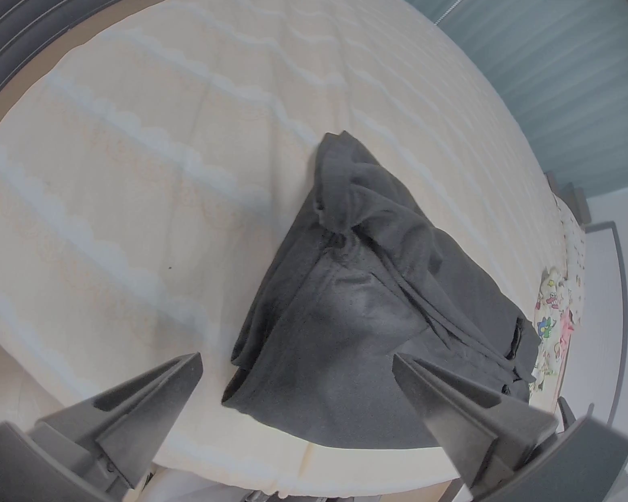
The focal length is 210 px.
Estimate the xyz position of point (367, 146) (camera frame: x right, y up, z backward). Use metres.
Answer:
(0.049, 0.094, -0.175)

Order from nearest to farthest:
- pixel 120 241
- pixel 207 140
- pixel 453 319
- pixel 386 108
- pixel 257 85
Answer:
pixel 120 241 → pixel 207 140 → pixel 257 85 → pixel 453 319 → pixel 386 108

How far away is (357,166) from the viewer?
0.146 meters

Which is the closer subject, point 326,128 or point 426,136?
point 326,128

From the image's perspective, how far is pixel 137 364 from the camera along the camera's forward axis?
3.11 inches

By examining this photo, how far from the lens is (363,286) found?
5.57 inches

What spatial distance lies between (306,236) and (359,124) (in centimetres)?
12.8

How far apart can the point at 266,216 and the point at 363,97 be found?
17.5 cm

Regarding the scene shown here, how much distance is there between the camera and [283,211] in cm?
13.1

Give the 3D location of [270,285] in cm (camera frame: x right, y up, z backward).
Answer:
(-2.5, -2.0, -11.7)

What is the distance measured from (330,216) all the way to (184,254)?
0.089 m

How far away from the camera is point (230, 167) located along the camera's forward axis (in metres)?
0.121

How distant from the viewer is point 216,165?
0.118m

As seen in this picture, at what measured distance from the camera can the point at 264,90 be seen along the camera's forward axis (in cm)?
14.3

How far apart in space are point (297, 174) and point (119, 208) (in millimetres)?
114

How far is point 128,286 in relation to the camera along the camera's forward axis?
85mm

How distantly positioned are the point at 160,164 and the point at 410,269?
0.188m

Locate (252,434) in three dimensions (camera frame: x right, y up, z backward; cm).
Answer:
(-3.5, -11.2, -9.7)

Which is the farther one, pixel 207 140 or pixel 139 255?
pixel 207 140

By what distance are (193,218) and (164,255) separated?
0.026 metres

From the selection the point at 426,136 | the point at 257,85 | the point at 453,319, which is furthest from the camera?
the point at 426,136

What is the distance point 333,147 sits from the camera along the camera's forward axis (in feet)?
0.500
